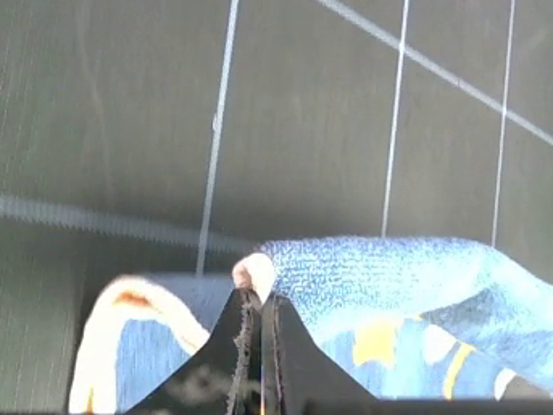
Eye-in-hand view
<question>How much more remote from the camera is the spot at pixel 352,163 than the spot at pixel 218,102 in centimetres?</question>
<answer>5.2 centimetres</answer>
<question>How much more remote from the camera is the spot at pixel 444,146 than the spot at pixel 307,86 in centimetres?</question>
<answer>7.5 centimetres</answer>
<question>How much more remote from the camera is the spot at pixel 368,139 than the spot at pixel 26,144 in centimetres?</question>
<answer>11.0 centimetres</answer>
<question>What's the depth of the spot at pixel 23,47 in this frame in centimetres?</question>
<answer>17.8 centimetres</answer>
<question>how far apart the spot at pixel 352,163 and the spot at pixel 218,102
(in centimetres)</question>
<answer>7.7 centimetres</answer>
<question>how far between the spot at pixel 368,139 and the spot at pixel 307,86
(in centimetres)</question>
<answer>4.5 centimetres</answer>
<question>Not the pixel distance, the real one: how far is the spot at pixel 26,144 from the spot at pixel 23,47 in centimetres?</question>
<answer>2.7 centimetres</answer>
